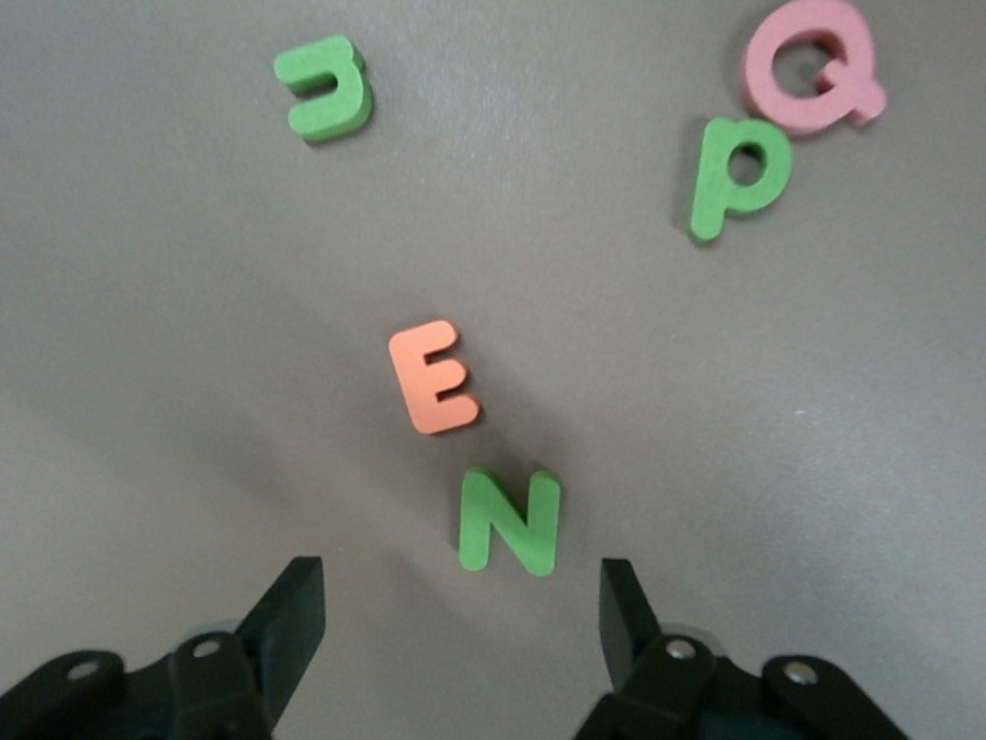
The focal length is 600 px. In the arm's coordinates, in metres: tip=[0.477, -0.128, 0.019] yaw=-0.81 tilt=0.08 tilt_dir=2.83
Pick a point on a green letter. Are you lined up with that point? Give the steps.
Green letter: at (487, 507)
Where the gripper would land: (470, 566)
Gap right in the picture ≈ 0.006 m
Gap up in the picture ≈ 0.019 m
Picture right, in the arm's axes = (cos(yaw), sin(yaw)) = (cos(-0.81), sin(-0.81)) = (0.689, -0.724)
Picture up, in the arm's axes = (-sin(yaw), cos(yaw)) = (0.724, 0.689)
Move = gap right × picture right + gap up × picture up = 0.006 × (0.689, -0.724) + 0.019 × (0.724, 0.689) = (0.018, 0.009) m
New position = tip + move = (0.477, -0.128) + (0.018, 0.009) = (0.495, -0.119) m
Distance to move = √(0.018² + 0.009²) = 0.02012 m
Lined up (within 0.02 m)? 0.02012 ≥ 0.02, so no
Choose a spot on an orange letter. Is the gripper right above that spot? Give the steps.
Orange letter: at (422, 378)
Where the gripper would land: (470, 566)
Gap right in the picture ≈ -0.012 m
Gap up in the picture ≈ 0.060 m
Picture right, in the arm's axes = (cos(yaw), sin(yaw)) = (cos(-0.81), sin(-0.81)) = (0.689, -0.724)
Picture up, in the arm's axes = (-sin(yaw), cos(yaw)) = (0.724, 0.689)
Move = gap right × picture right + gap up × picture up = -0.012 × (0.689, -0.724) + 0.060 × (0.724, 0.689) = (0.035, 0.050) m
New position = tip + move = (0.477, -0.128) + (0.035, 0.050) = (0.512, -0.078) m
Distance to move = √(0.035² + 0.050²) = 0.061 m
Lined up (within 0.02 m)? 0.061 ≥ 0.02, so no
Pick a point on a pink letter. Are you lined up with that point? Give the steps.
Pink letter: at (834, 23)
Where the gripper would land: (470, 566)
Gap right in the picture ≈ 0.101 m
Gap up in the picture ≈ 0.152 m
Picture right, in the arm's axes = (cos(yaw), sin(yaw)) = (cos(-0.81), sin(-0.81)) = (0.689, -0.724)
Picture up, in the arm's axes = (-sin(yaw), cos(yaw)) = (0.724, 0.689)
Move = gap right × picture right + gap up × picture up = 0.101 × (0.689, -0.724) + 0.152 × (0.724, 0.689) = (0.180, 0.032) m
New position = tip + move = (0.477, -0.128) + (0.180, 0.032) = (0.657, -0.096) m
Distance to move = √(0.180² + 0.032²) = 0.183 m
Lined up (within 0.02 m)? 0.183 ≥ 0.02, so no
